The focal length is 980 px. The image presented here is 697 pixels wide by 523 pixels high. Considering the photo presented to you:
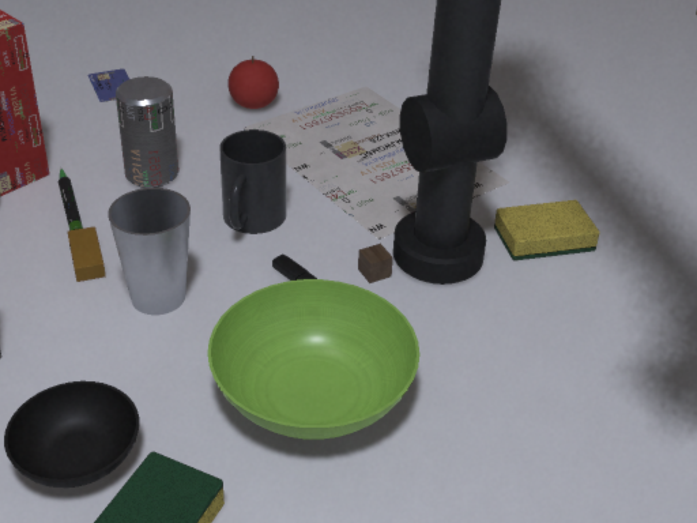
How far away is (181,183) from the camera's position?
1.209 metres

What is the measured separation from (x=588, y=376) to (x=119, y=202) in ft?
1.630

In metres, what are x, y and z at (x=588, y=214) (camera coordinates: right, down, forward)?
(0.290, -0.057, 1.187)

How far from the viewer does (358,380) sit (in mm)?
952

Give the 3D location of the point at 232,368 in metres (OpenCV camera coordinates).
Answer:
(-0.109, 0.100, 0.929)

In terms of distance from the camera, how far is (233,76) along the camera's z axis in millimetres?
1321

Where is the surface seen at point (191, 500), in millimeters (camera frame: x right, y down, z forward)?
(-127, 193, 805)

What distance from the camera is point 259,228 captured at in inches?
44.48

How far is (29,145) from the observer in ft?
3.833

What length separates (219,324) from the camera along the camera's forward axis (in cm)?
92.6

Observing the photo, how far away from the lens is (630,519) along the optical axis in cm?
84.5

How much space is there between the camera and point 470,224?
110.5cm

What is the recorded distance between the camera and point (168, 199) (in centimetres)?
100.4
